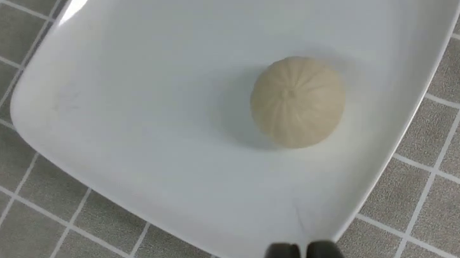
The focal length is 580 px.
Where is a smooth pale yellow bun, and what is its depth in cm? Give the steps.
Pixel: (299, 93)
Endpoints: (250, 102), (344, 102)
Size in the image = 344 - 250 = 94 px
Actual size ≈ 5.2 cm
Distance = focal length · actual size / size in the image = 580 · 5.2 / 94 = 32.1 cm
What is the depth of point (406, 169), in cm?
32.5
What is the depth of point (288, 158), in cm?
33.9
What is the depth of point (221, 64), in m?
0.368
